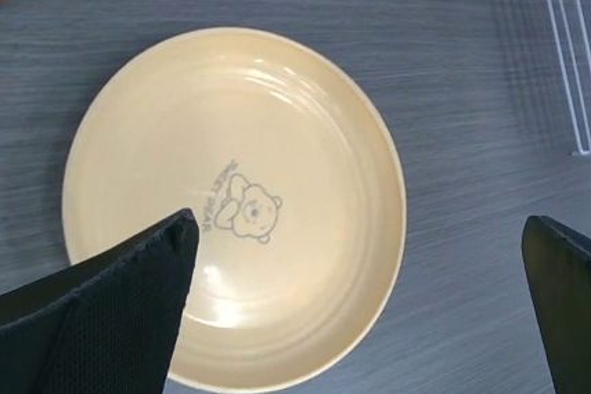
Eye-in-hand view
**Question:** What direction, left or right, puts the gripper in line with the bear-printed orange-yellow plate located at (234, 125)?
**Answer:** left

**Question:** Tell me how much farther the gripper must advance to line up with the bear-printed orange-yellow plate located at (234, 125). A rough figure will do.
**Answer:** 14 cm

